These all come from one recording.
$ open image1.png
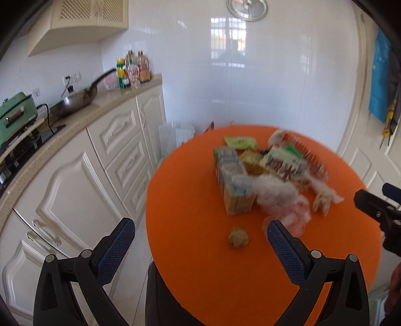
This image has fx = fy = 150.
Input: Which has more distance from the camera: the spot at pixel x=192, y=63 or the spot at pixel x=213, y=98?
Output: The spot at pixel x=213, y=98 is more distant.
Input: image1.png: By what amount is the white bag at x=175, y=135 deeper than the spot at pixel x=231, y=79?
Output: By about 16.8 cm.
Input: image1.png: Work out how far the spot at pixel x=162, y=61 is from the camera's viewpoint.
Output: That's 94.9 cm.
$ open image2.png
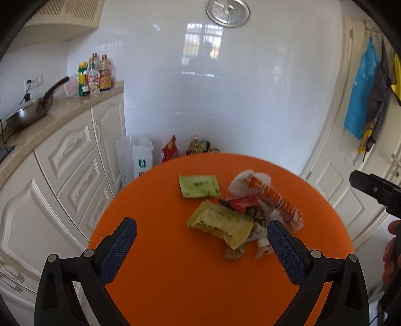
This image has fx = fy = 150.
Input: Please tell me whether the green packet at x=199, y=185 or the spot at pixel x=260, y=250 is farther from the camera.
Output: The green packet at x=199, y=185, it's more distant.
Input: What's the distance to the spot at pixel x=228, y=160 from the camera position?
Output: 48.1 cm from the camera.
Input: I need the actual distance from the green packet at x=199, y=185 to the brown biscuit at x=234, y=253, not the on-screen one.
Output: Roughly 18.1 cm.
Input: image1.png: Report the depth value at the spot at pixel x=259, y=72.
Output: 85.6 cm from the camera.
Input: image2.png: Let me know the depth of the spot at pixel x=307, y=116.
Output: 116.0 cm or so.
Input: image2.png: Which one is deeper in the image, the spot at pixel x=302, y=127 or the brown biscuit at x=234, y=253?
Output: The spot at pixel x=302, y=127 is the more distant one.
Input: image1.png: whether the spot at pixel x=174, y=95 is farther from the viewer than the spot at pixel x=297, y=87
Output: Yes
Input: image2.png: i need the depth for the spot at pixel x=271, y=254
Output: Maybe 24.5 cm.
